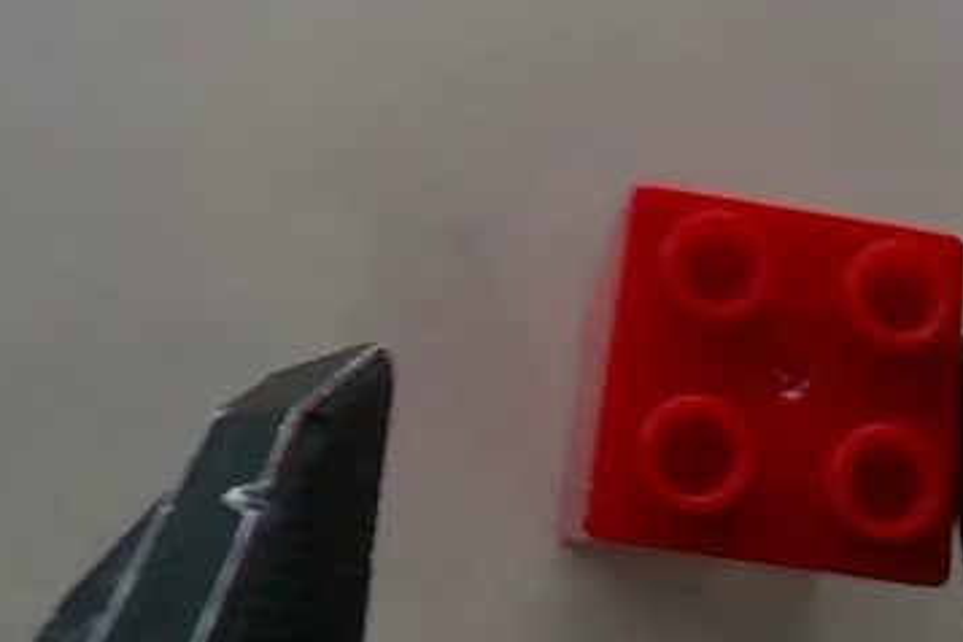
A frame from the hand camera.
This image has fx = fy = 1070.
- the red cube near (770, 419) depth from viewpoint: 91 millimetres
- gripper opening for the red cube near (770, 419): 33 millimetres
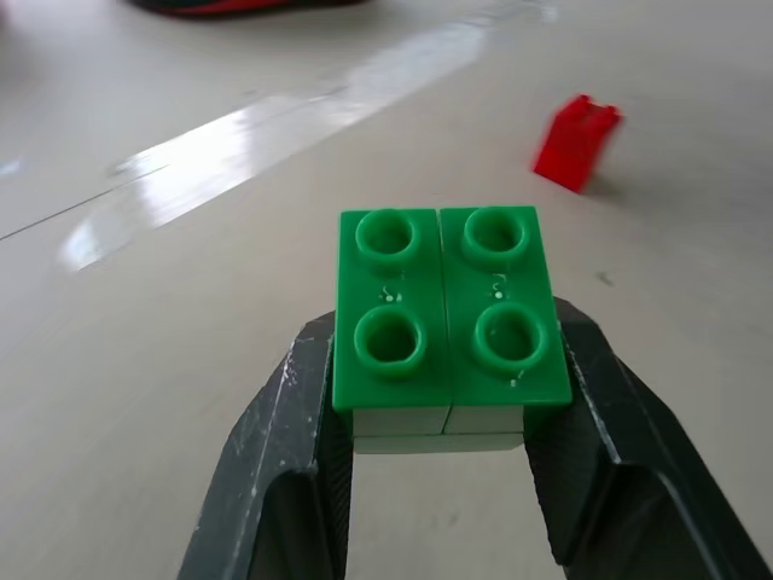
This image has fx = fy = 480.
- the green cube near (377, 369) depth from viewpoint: 65 millimetres
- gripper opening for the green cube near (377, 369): 16 millimetres
